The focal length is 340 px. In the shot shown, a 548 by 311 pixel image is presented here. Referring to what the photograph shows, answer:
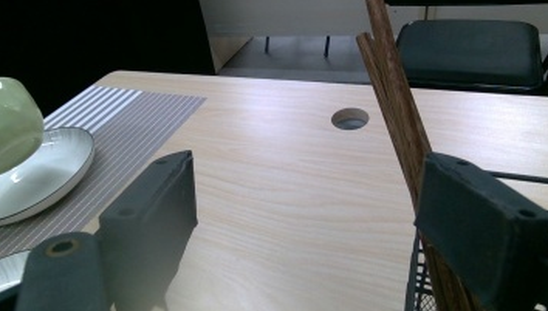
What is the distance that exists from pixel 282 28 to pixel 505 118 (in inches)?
57.71

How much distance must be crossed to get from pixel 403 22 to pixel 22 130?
145.8 cm

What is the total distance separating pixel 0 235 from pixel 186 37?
1.320 metres

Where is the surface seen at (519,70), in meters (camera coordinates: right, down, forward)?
(0.618, -0.214, 0.832)

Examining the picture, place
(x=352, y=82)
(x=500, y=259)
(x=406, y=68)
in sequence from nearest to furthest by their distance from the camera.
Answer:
(x=500, y=259), (x=406, y=68), (x=352, y=82)

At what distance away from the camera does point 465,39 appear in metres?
0.980

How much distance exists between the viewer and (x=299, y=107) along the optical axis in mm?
492

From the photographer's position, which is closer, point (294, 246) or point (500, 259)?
point (500, 259)

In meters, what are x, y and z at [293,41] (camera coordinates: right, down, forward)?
(0.130, -0.764, 2.229)

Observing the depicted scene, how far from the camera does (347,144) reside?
412 millimetres

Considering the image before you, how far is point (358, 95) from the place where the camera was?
48.5 centimetres

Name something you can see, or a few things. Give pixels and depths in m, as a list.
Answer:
- brown chopsticks [404, 135]: 0.156 m
- white plate [34, 178]: 0.473 m

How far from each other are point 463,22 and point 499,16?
0.334 meters

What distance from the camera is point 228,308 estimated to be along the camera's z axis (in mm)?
289

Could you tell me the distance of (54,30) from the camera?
1.356 m

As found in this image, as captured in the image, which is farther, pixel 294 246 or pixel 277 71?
pixel 277 71

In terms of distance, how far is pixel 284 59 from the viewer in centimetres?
207.3

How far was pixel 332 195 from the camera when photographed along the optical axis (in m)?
0.358
